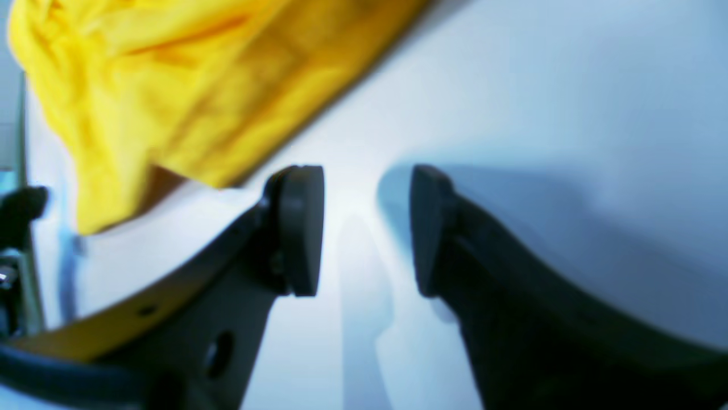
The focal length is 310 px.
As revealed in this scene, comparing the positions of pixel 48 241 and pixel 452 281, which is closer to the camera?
pixel 452 281

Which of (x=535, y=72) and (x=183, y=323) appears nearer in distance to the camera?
(x=183, y=323)

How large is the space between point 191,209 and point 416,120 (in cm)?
18.0

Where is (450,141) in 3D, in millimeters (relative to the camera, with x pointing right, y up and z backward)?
(35, 26, -127)

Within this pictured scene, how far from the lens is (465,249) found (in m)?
0.074

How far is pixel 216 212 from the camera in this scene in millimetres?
212

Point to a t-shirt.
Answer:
(172,85)

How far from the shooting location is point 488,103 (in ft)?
0.389

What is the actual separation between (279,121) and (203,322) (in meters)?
0.124

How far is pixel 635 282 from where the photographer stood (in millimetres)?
97

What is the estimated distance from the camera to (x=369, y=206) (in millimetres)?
148

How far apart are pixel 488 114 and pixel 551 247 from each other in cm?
5.4

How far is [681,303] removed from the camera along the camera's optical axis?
9.2cm

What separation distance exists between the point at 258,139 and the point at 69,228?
14.08 inches

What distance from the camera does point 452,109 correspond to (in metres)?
0.126

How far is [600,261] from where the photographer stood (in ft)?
0.335

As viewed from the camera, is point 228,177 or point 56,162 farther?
point 56,162

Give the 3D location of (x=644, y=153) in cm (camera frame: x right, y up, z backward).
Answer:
(8.6, 1.6, -9.5)
